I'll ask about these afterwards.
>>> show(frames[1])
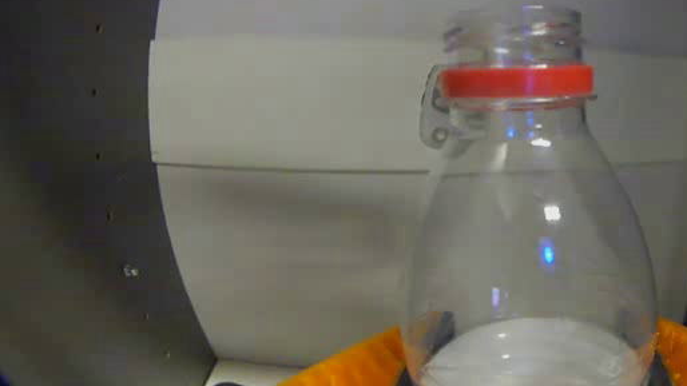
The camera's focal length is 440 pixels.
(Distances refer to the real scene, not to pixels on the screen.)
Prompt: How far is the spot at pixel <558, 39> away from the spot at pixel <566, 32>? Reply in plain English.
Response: The estimated distance from the spot at pixel <566, 32> to the spot at pixel <558, 39> is 0.3cm.

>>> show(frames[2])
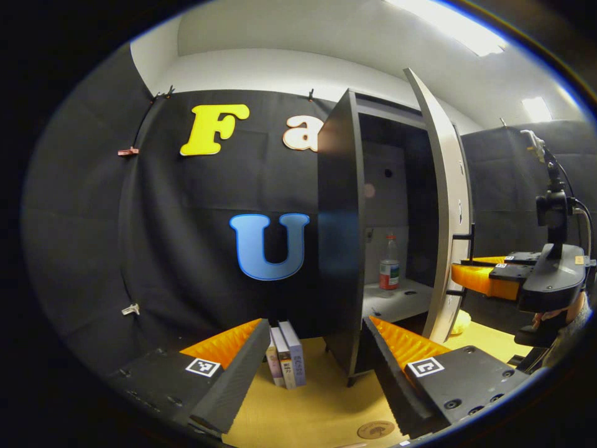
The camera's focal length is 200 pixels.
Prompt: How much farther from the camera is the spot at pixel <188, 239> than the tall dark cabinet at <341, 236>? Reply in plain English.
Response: Subtracting the depth of the tall dark cabinet at <341, 236> from that of the spot at pixel <188, 239> gives 24.9cm.

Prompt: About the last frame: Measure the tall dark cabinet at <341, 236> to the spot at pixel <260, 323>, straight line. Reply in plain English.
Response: The tall dark cabinet at <341, 236> and the spot at pixel <260, 323> sit about 35.7cm from each other.

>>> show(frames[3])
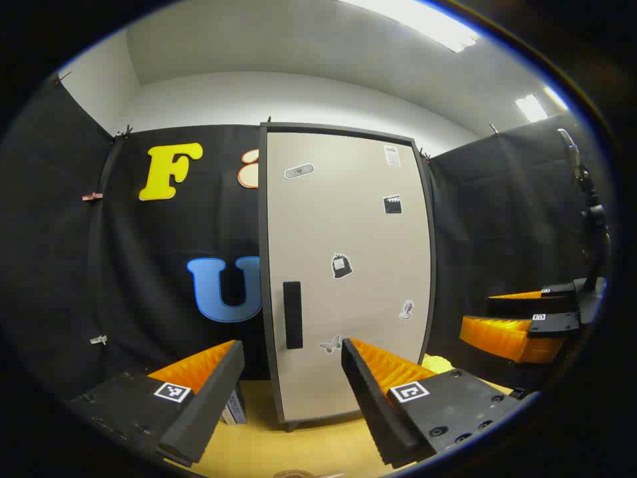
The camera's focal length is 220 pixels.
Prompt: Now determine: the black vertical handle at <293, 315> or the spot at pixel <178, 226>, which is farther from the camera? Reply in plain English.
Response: Between the black vertical handle at <293, 315> and the spot at pixel <178, 226>, the object deeper in the scene is the spot at pixel <178, 226>.

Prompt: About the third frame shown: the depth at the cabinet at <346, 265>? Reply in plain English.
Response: In camera coordinates, the cabinet at <346, 265> has a depth of 39.4cm.

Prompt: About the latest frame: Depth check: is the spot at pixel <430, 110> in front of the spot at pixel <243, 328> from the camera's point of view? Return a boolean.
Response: False

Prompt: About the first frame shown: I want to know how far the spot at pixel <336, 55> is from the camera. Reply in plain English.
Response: The z-distance from the camera to the spot at pixel <336, 55> is 21.8cm.

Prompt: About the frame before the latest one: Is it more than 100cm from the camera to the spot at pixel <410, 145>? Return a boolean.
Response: False

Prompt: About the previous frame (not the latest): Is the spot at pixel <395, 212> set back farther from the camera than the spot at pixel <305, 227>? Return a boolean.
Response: False

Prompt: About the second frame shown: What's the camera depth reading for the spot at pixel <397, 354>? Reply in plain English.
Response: The spot at pixel <397, 354> is at a depth of 7.8cm.

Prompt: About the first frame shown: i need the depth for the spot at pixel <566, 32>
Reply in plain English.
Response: Looking through the camera, the spot at pixel <566, 32> is about 7.2cm away.

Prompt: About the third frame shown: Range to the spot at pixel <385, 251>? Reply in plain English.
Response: The spot at pixel <385, 251> lies at roughly 41.2cm from the camera.

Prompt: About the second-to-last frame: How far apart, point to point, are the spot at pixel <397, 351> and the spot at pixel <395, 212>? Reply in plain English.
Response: Going straight from the spot at pixel <397, 351> to the spot at pixel <395, 212> covers 73.9cm.

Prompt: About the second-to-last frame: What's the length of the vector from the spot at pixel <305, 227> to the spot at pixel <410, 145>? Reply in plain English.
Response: distance from the spot at pixel <305, 227> to the spot at pixel <410, 145> is roughly 59.3cm

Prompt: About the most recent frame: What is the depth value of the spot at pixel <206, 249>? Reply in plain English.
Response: The estimated depth of the spot at pixel <206, 249> from the camera is 76.7cm.

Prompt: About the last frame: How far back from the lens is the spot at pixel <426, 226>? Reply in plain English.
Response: The z-distance from the camera to the spot at pixel <426, 226> is 44.1cm.

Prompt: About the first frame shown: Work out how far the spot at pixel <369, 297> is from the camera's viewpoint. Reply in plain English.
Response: Measured from the camera, the spot at pixel <369, 297> is 26.3cm away.

